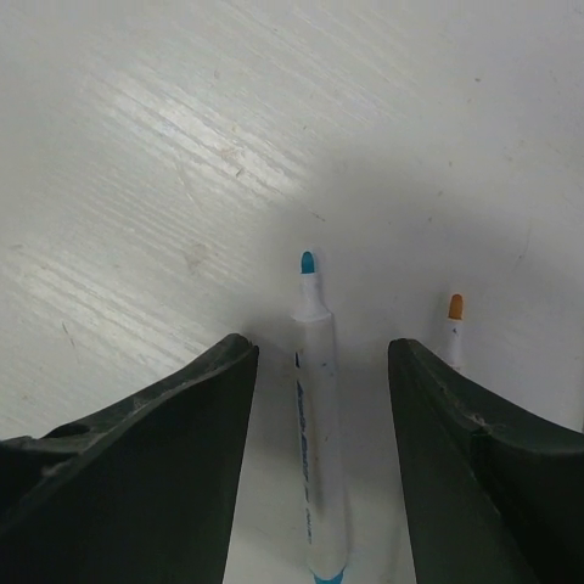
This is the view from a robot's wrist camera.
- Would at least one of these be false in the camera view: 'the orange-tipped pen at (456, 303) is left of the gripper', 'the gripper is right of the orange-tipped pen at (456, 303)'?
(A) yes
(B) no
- (A) yes
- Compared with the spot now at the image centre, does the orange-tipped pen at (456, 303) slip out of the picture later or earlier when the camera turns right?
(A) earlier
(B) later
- (B) later
